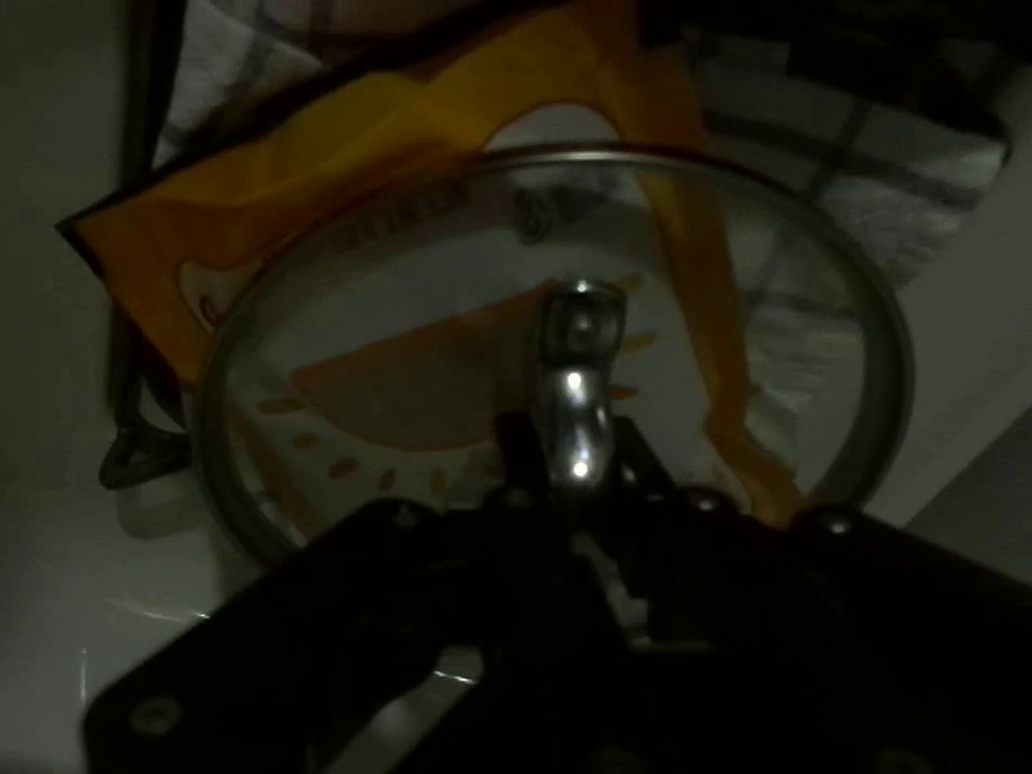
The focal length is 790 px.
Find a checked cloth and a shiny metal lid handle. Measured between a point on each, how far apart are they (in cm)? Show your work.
Checked cloth: at (899, 183), depth ≈ 17.5 cm
Shiny metal lid handle: at (576, 399), depth ≈ 16.0 cm
Difference in the image plane ≈ 8.9 cm
Depth difference = 17.5 − 16.0 = 1.5 cm
Total distance = √(difference in the image plane² + depth difference²) = √(8.9² + 1.5²) = 9.0 cm
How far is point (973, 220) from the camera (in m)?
0.216
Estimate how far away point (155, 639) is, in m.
0.361
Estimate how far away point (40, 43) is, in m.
0.218
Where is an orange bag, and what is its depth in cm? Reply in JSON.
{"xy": [361, 124], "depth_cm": 15.1}
